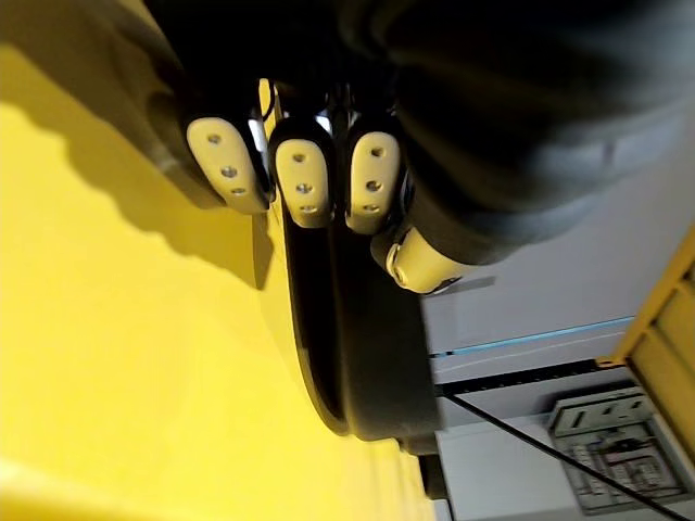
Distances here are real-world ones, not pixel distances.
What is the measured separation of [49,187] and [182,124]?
0.031m

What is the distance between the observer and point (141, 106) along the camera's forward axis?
0.281 feet

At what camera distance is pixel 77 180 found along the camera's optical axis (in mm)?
67

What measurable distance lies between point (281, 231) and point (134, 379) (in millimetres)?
100

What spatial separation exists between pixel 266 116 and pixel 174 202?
61mm

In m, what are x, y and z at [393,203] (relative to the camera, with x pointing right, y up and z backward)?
(0.011, 0.019, -0.097)

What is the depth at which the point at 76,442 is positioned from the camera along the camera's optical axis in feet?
0.179

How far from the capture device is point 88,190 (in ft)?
0.226

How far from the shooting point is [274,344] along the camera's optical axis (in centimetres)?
13.0

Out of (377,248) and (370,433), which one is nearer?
(377,248)

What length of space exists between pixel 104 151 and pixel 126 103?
17 mm

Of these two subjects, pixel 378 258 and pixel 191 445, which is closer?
pixel 191 445

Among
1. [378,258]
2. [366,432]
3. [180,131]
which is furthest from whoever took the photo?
[366,432]

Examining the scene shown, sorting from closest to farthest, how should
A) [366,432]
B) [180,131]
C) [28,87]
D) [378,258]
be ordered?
[28,87] < [180,131] < [378,258] < [366,432]

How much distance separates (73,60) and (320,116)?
2.18 inches

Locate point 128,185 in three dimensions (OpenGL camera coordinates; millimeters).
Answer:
(-55, 20, -79)

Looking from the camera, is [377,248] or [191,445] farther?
[377,248]

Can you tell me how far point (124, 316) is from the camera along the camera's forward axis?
70 mm

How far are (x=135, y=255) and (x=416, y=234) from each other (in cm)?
6.8

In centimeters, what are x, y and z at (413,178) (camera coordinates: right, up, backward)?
(1.3, 2.0, -7.3)

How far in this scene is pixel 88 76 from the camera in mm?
74

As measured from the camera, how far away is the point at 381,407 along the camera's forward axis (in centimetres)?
14.9

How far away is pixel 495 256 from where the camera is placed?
0.077 m
